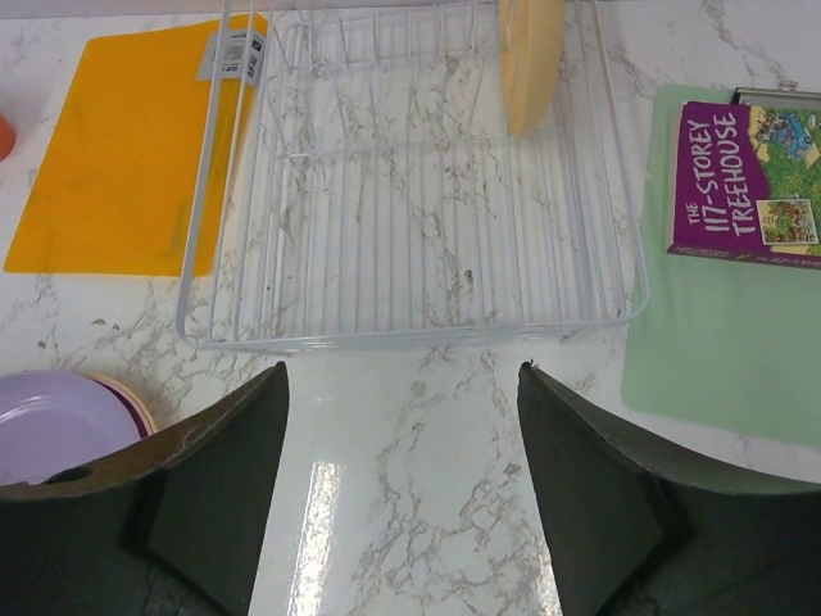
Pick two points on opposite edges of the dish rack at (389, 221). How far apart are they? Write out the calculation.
Physical span: about 41.2 cm
Opposite edges: (197, 187), (623, 162)
Apparent span = sqrt((623 - 197)^2 + (187 - 162)^2) = 427 px
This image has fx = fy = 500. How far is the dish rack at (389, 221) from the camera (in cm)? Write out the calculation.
Distance from the camera = focal length * physical span / apparent span = 500 * 41.2 / 427 = 48.2 cm
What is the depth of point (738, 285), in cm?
40.1
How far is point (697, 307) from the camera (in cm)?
40.1
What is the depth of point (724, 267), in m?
0.407
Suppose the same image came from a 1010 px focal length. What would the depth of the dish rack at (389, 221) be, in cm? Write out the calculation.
Distance from the camera = focal length * physical span / apparent span = 1010 * 41.2 / 427 = 97.5 cm
